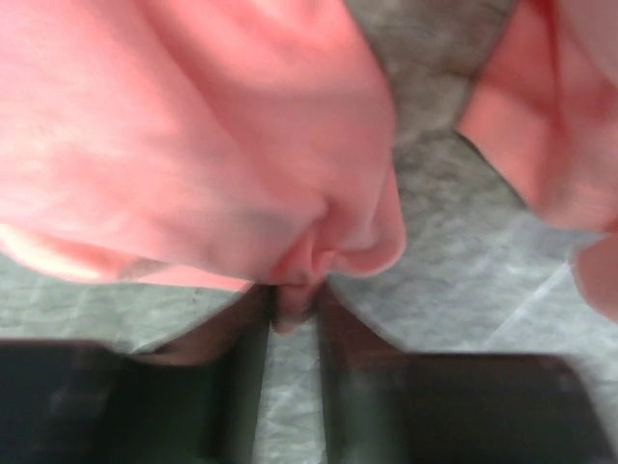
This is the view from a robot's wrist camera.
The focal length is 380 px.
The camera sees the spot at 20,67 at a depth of 0.086 metres.
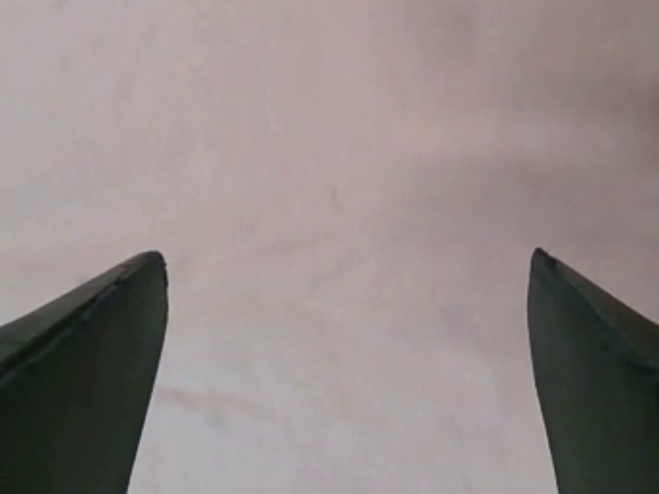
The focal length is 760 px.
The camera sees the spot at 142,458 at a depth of 0.308 metres.
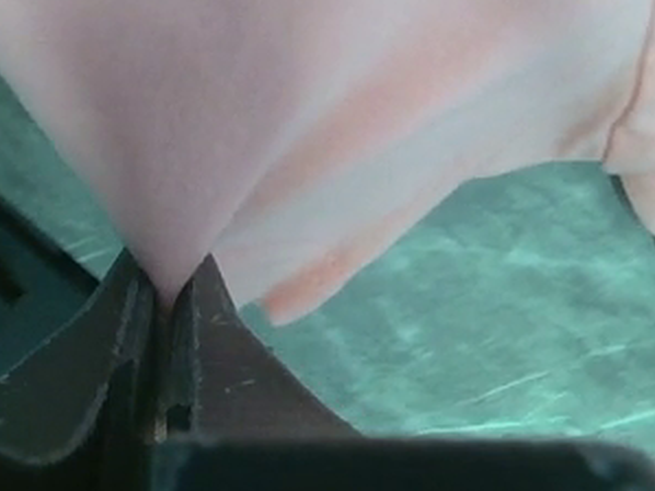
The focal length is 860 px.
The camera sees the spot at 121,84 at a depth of 0.154 metres.
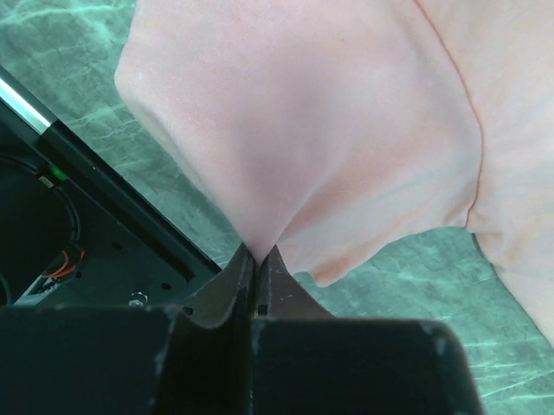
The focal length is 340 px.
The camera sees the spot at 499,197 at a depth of 0.183 metres.
